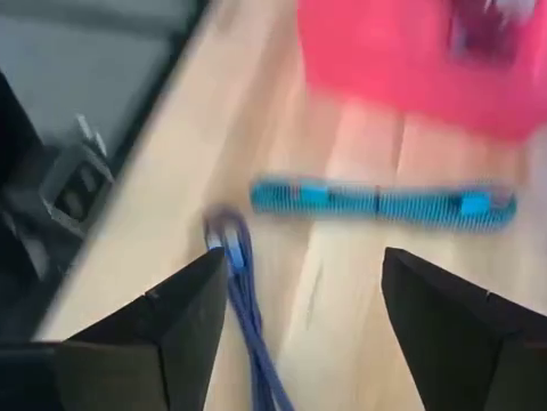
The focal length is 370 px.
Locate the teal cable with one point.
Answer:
(382, 202)

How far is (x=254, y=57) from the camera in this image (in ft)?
1.023

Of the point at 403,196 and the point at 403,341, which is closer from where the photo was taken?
the point at 403,341

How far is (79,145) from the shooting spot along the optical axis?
0.722 ft

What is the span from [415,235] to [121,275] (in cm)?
18.8

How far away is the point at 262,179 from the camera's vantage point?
243 millimetres

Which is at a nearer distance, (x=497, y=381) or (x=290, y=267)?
(x=497, y=381)

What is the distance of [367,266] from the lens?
0.228 metres

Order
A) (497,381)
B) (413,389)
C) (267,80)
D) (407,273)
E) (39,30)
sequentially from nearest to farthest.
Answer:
(497,381) → (407,273) → (413,389) → (267,80) → (39,30)

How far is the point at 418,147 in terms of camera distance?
263 millimetres

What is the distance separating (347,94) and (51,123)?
0.230 meters

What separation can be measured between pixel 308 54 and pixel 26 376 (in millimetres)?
263

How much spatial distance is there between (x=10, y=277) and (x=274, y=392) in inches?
6.92

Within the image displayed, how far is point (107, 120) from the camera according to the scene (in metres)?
0.289

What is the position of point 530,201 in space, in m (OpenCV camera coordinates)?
(0.169, -0.003, 0.240)

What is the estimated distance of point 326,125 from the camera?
0.277 metres

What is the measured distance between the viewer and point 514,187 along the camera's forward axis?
0.804 ft

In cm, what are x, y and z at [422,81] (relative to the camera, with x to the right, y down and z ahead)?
(9.7, -8.1, 24.1)
